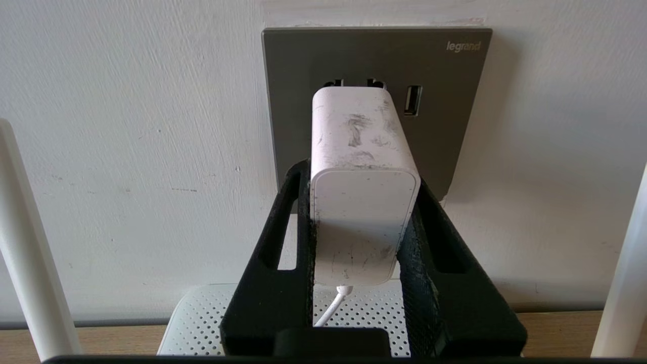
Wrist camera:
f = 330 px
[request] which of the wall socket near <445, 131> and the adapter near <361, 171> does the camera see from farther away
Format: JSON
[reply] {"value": "wall socket"}
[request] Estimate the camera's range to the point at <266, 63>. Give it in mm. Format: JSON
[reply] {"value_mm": 130}
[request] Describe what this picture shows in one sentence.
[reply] A black gripper holds a scuffed white power adapter at a grey wall socket, with a white perforated device and two white rods nearby.
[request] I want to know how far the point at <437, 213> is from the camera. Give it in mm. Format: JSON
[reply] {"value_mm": 97}
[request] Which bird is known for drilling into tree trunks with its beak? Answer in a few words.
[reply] The woodpecker
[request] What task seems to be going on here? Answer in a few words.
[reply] Plugging in or unplugging a power adapter
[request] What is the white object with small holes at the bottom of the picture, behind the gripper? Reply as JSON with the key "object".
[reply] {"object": "white perforated casing"}
